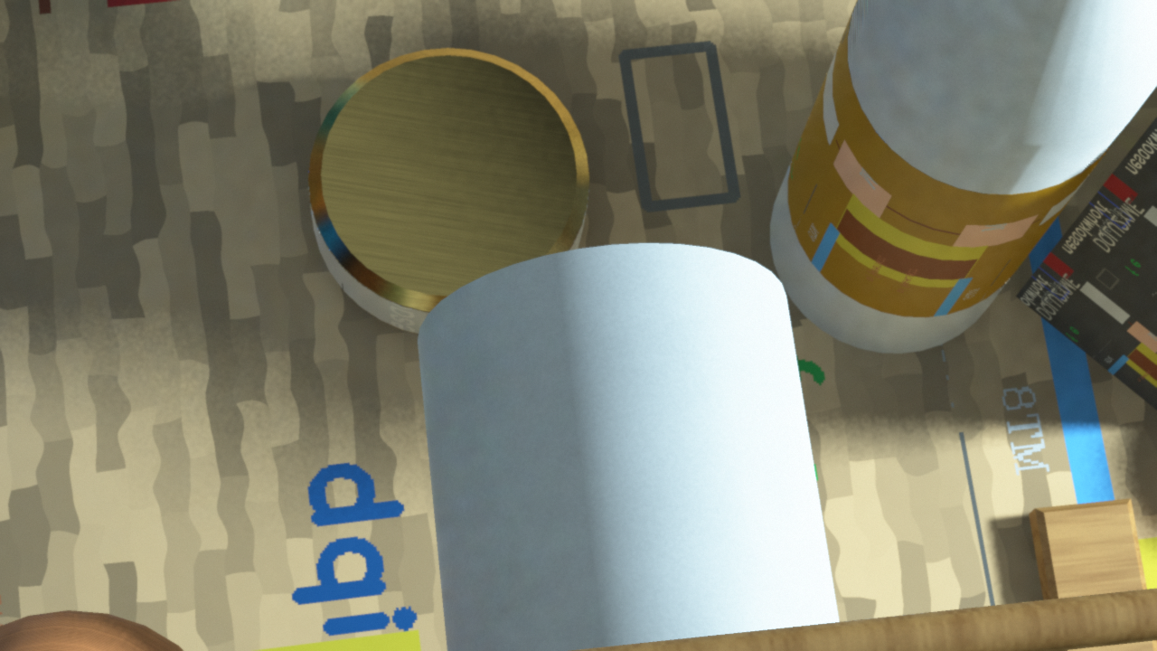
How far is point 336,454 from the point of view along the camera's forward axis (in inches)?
29.47

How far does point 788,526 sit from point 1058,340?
34.9 cm

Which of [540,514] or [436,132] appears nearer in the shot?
[540,514]

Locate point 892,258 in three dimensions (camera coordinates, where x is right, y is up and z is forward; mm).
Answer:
(88, 19, 686)

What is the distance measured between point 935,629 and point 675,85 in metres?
0.409

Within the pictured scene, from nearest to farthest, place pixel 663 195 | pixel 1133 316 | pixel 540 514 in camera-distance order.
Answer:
pixel 540 514
pixel 1133 316
pixel 663 195

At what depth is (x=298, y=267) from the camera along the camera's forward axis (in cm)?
76.5

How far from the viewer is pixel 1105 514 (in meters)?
0.745

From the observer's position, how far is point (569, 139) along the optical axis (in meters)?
0.744

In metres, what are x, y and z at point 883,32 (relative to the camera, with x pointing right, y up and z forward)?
(0.074, 0.071, 0.594)

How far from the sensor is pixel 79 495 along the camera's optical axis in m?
0.740

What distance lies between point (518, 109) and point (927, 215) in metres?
0.152

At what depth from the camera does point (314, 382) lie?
0.754 m

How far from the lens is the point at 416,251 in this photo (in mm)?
732

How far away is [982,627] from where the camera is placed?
1.319 feet

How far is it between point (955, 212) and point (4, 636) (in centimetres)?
29.3

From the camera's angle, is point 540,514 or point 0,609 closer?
point 540,514
